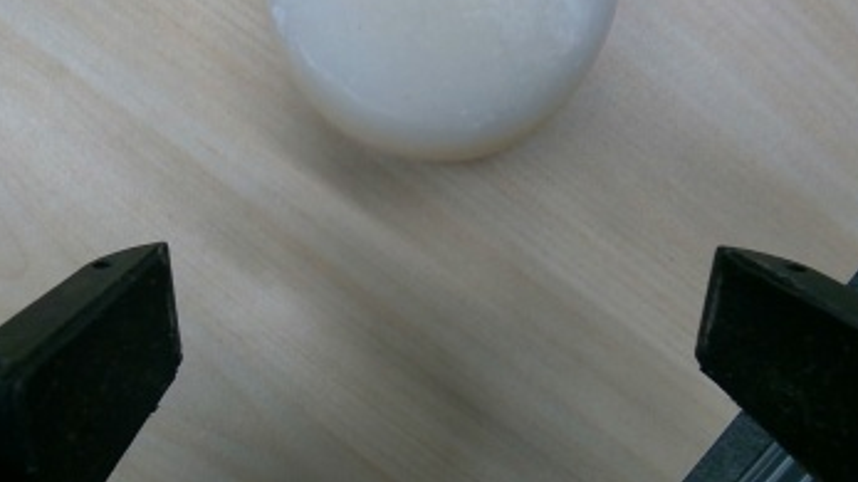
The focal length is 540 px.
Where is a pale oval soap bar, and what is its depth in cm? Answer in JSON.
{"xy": [443, 23], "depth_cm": 9.2}
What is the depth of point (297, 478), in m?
0.142
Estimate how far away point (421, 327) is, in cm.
13.6
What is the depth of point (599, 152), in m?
0.130
